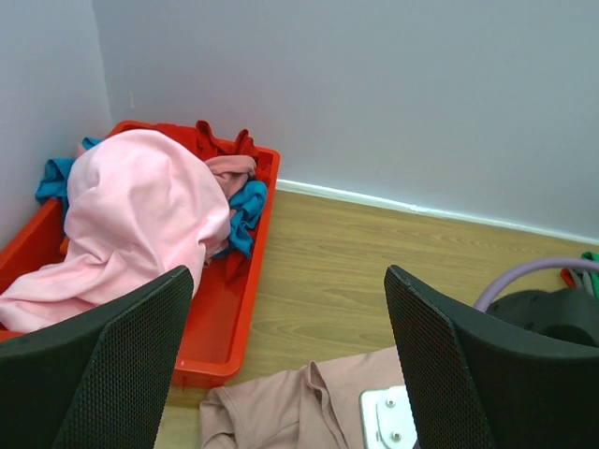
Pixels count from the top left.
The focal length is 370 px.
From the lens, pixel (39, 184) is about 48.1 cm away.
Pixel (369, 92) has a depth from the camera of 63.1 cm.
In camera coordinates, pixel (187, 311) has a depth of 14.5 cm.
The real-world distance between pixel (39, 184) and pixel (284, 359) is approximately 39.7 cm.
